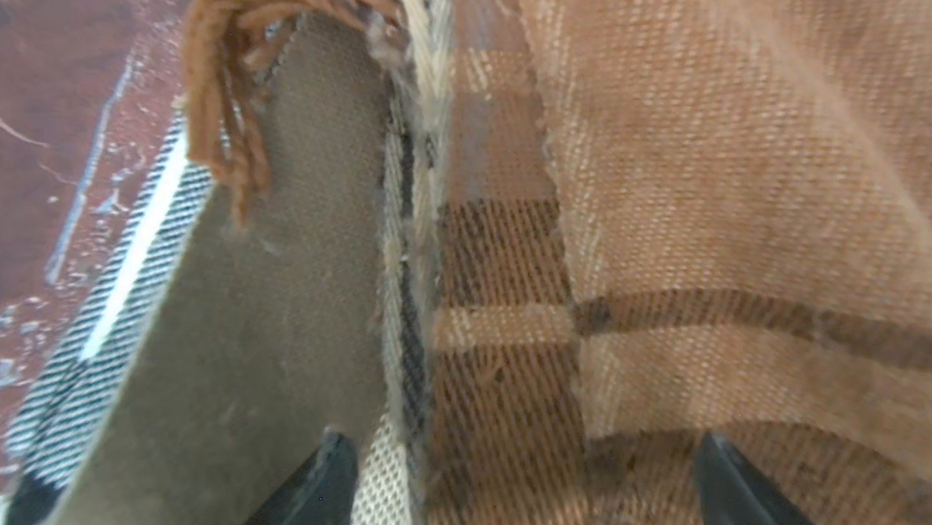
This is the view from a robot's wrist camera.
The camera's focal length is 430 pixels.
Question: Starting from the current fingertip position, how should the arm move in the gripper frame to reach the brown blanket @ (750,131)?
Answer: right: 1.9 inches; up: 2.4 inches; forward: 1.1 inches

Question: how far sideways is the brown tassel @ (234,53) from the tool tip
Answer: left: 2.5 inches

Question: How far must I push the gripper forward so the fingertips line up with the brown tassel @ (234,53)?
Answer: roughly 1.4 inches

Question: Using the camera on the wrist, should the hand be nudged up or down to point right at the brown tassel @ (234,53)?
Answer: up

